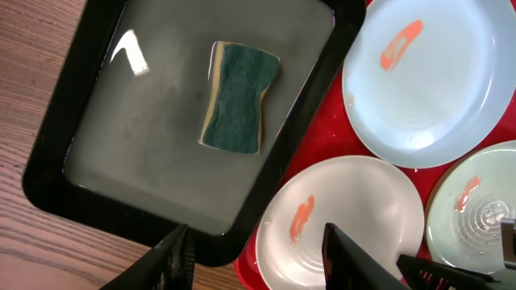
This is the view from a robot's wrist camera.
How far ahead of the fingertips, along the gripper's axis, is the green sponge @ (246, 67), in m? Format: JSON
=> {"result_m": 0.148}
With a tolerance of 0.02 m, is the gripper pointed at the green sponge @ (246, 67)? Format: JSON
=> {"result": false}
